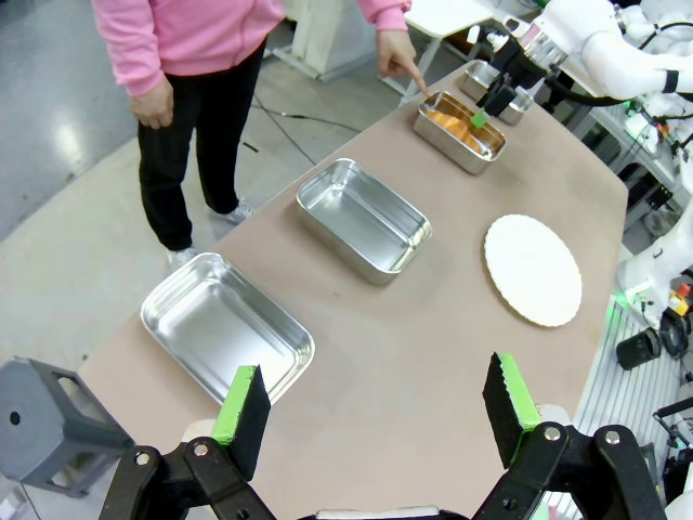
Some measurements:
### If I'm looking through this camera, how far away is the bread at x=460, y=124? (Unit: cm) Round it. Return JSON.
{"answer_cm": 78}

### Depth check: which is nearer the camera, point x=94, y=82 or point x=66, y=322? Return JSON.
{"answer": "point x=66, y=322"}

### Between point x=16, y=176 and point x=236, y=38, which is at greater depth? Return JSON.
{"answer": "point x=16, y=176"}

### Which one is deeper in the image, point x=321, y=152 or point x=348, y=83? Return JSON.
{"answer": "point x=348, y=83"}

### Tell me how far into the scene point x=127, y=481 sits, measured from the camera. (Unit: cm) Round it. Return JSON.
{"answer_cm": 8}

